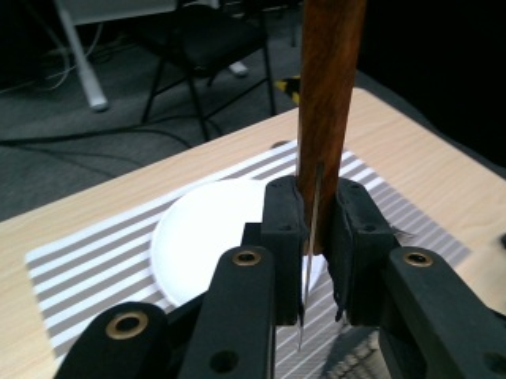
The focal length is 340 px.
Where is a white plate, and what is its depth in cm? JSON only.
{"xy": [201, 223], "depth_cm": 43.2}
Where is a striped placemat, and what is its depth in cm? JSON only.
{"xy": [90, 272], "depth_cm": 38.4}
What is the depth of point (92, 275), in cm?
38.2
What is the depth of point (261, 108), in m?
1.693
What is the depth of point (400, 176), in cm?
52.3
